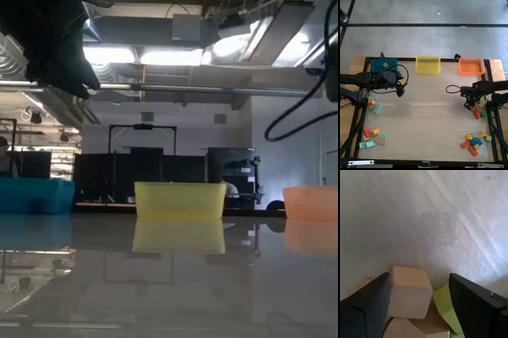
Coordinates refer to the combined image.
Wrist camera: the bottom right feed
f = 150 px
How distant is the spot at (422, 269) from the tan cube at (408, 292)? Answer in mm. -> Best guess: 32 millimeters.
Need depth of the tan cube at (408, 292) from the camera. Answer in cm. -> I'd say 11.0 centimeters.
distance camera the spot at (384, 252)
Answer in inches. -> About 5.1 inches.
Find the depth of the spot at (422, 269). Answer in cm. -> About 13.7 centimeters.
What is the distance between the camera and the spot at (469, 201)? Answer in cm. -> 12.7 centimeters, roughly.
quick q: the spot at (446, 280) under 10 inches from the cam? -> yes
